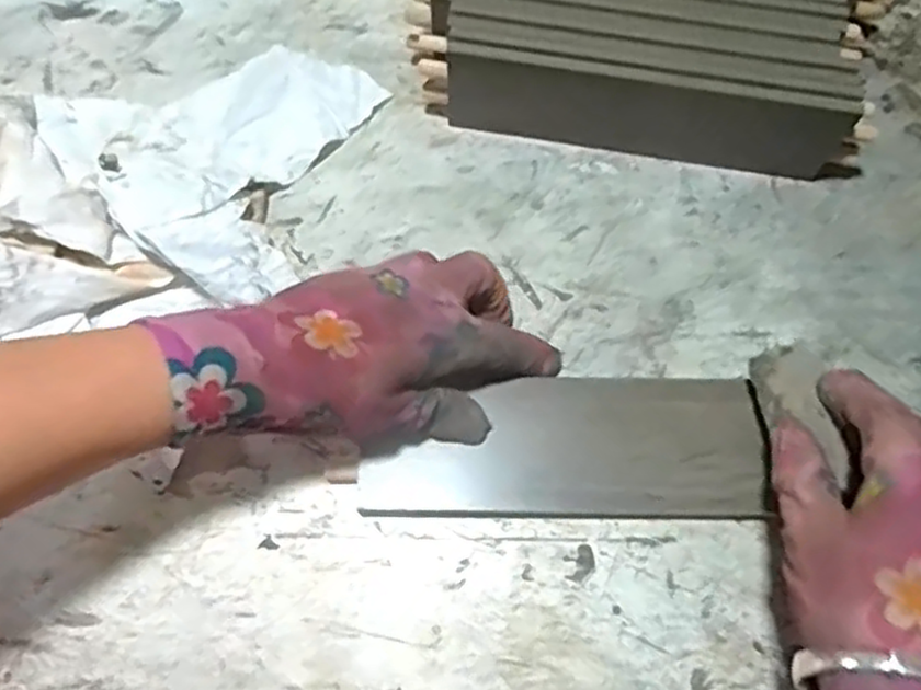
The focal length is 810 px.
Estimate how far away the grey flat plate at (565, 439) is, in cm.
39.6
